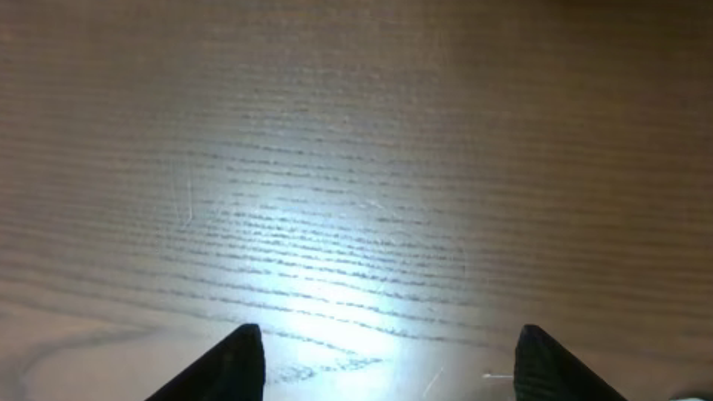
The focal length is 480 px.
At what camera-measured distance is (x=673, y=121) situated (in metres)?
0.179

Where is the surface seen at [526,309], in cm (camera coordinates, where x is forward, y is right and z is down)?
(21.3, 7.6, 4.9)

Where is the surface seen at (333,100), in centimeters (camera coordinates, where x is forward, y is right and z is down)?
(19.4, -0.9, -4.1)

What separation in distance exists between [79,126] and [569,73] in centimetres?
20.4

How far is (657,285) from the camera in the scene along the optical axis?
0.201 metres

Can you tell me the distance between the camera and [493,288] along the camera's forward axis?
0.212 metres

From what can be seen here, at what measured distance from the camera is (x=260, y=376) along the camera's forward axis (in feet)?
0.321

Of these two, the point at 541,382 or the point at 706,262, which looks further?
the point at 706,262

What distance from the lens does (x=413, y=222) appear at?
206 mm

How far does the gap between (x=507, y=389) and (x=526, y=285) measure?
0.056 meters

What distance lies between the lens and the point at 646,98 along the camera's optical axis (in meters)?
0.178

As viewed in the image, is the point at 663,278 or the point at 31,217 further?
the point at 31,217

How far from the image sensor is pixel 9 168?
8.81 inches

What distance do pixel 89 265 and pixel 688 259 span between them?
269 mm

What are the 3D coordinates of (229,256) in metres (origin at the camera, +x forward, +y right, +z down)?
(0.223, -0.057, 0.025)

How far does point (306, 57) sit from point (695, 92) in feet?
0.497

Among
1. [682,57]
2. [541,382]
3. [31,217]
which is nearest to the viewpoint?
[541,382]

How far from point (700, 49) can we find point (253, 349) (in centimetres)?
18.8

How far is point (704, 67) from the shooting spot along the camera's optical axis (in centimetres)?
17.1

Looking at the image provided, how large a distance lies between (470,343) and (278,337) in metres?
0.090

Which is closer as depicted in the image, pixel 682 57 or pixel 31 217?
pixel 682 57

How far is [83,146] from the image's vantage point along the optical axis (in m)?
0.215

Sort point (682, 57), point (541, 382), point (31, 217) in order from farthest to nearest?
1. point (31, 217)
2. point (682, 57)
3. point (541, 382)
